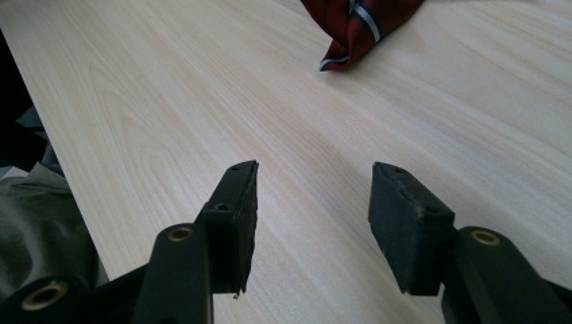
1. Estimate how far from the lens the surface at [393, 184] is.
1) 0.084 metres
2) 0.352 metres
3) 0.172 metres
1)
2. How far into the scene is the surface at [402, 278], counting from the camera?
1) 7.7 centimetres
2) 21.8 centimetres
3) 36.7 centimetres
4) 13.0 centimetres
1)
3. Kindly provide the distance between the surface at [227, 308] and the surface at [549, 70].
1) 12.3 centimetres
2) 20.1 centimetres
2)
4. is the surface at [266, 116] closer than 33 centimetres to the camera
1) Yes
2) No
1)
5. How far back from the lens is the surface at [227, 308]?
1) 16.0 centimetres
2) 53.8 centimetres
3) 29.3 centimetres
1)
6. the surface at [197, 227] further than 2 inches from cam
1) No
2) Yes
2)
